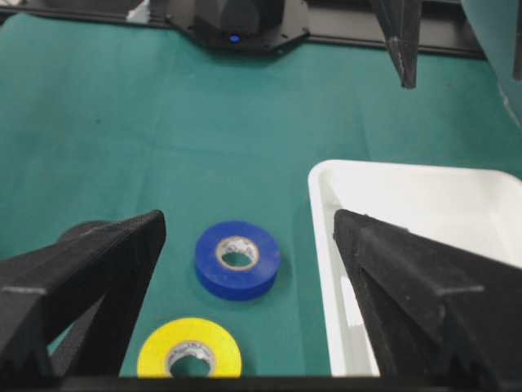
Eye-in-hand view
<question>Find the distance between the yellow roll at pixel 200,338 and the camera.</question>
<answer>38.8 cm</answer>
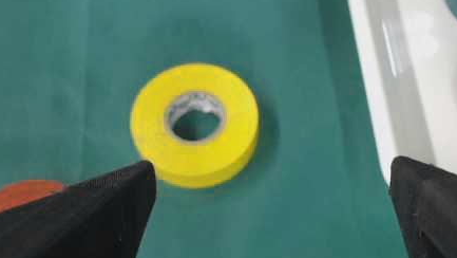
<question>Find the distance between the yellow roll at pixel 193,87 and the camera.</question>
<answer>40.3 cm</answer>
